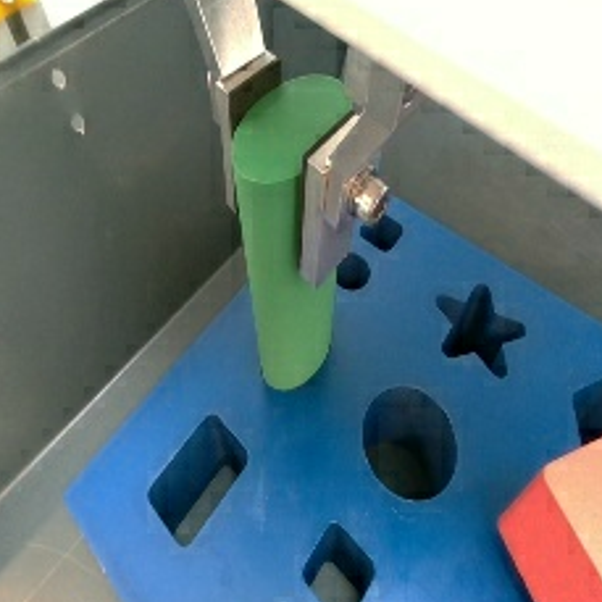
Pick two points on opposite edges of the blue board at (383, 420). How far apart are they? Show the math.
Physical size: about 21.1 cm
Edge pixels: (130, 420), (574, 420)
Apparent size = 574 - 130 = 444 px
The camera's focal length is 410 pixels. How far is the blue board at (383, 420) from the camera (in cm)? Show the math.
Distance = focal length * physical size / apparent size = 410 * 21.1 / 444 = 19.5 cm
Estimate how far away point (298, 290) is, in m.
0.155
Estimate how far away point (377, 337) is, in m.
0.217
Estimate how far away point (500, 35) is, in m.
0.063
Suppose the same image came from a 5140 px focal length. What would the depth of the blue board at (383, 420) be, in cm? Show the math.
Distance = focal length * physical size / apparent size = 5140 * 21.1 / 444 = 244.3 cm
